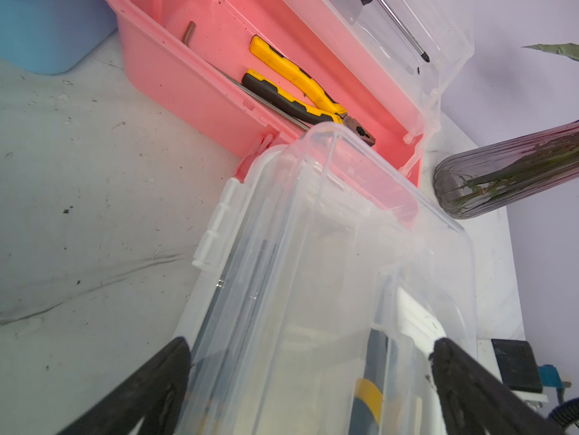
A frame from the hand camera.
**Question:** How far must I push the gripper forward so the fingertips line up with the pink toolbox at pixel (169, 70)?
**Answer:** The pink toolbox at pixel (169, 70) is 111 millimeters ahead.

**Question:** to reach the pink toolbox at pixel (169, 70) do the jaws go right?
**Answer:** no

